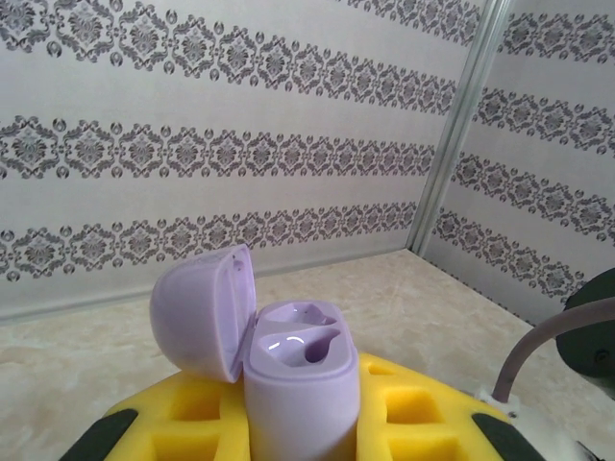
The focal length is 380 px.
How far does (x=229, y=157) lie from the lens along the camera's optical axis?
1.843 feet

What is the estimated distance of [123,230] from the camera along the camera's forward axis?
1.695 feet

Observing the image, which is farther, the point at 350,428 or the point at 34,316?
the point at 34,316

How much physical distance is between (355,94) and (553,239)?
0.453m

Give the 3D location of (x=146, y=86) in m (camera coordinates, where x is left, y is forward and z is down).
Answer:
(0.188, 0.458, -0.179)

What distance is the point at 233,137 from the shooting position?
553 millimetres

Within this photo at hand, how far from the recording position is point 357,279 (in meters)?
0.707

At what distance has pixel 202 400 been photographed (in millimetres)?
71

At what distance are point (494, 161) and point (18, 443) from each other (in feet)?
2.777

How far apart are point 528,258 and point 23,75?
0.836 meters

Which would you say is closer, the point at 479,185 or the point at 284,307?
the point at 284,307

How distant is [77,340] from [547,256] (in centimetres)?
77.8

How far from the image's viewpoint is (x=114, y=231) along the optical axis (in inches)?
20.11

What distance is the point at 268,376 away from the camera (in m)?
0.060

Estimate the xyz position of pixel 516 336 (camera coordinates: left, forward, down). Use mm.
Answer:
(-364, 632, 174)

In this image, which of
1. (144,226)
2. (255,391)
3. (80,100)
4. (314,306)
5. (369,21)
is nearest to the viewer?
(255,391)

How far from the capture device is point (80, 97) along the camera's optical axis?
1.390ft

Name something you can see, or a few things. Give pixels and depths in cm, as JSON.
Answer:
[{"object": "open case", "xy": [298, 370], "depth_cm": 6.2}]
